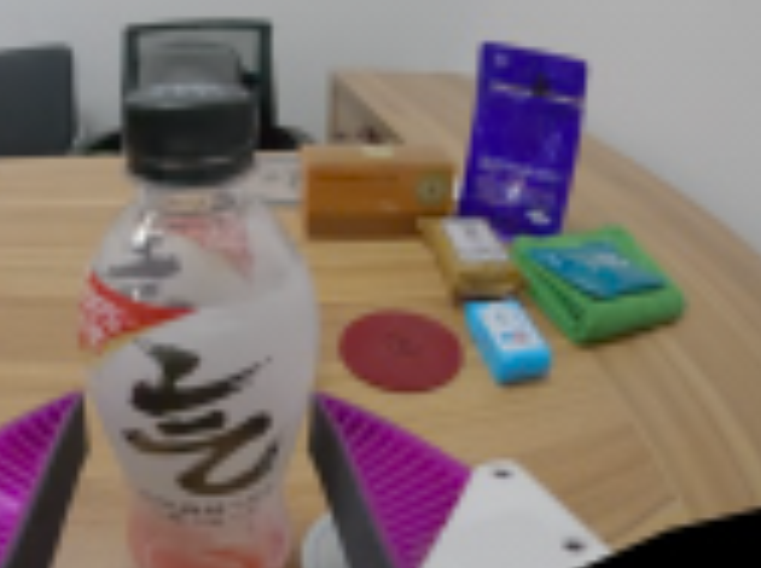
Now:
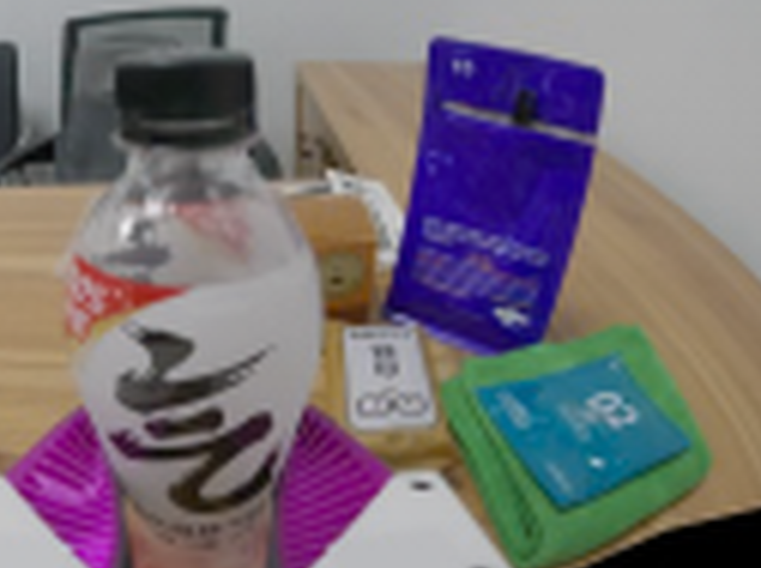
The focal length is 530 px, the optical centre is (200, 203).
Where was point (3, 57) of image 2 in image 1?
[57, 59]
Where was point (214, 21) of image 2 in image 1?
[261, 32]
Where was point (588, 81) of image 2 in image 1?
[578, 68]
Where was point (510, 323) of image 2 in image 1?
[537, 221]
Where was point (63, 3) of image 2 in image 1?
[116, 10]
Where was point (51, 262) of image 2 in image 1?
hidden
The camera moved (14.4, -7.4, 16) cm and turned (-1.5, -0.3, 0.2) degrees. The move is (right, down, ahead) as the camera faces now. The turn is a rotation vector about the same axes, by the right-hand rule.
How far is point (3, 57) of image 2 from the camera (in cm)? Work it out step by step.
In image 1: (57, 59)
Lens distortion: too large to triangulate
Depth by eye: about 138.6 cm
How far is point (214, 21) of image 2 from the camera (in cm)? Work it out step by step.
In image 1: (261, 32)
Lens distortion: too large to triangulate
Depth by eye: about 126.7 cm
